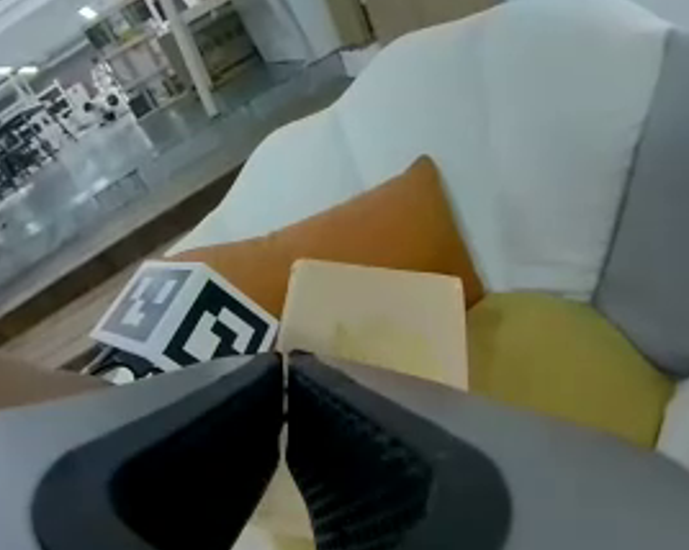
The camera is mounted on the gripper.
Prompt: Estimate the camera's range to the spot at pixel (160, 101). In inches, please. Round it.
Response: 101 in.

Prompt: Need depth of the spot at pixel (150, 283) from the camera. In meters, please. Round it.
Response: 0.22 m.

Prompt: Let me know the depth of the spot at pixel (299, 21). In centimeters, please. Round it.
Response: 137 cm.

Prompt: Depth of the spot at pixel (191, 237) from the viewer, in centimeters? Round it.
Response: 60 cm.

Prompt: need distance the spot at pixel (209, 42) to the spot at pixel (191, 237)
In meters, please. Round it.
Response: 2.14 m.

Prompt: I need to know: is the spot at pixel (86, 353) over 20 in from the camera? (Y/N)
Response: Y.

